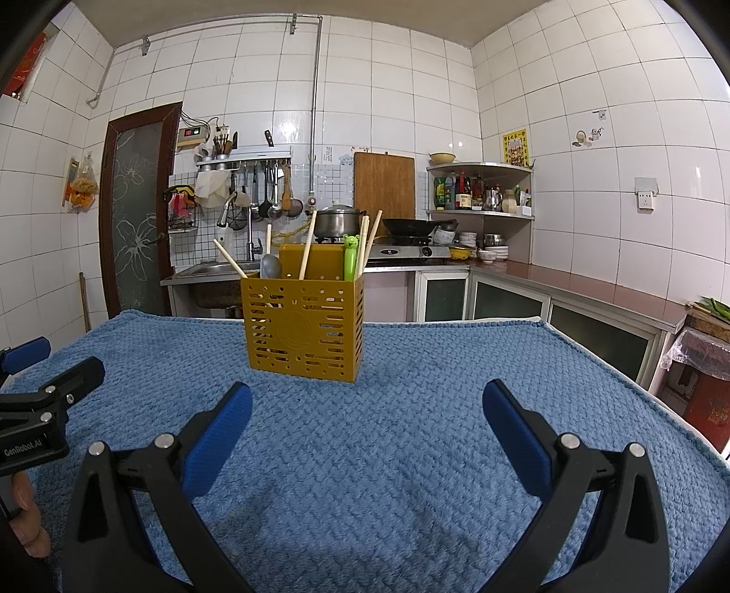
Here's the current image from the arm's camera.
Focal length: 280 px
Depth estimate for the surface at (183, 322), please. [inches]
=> 21in.
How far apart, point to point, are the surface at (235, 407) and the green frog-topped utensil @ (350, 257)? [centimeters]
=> 31cm.
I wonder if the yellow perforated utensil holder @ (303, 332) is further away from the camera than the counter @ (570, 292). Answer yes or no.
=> No.
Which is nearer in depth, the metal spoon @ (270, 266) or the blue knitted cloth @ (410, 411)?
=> The blue knitted cloth.
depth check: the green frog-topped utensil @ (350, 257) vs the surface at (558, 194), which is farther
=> The surface at (558, 194).
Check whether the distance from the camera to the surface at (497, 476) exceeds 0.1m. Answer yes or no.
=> Yes.
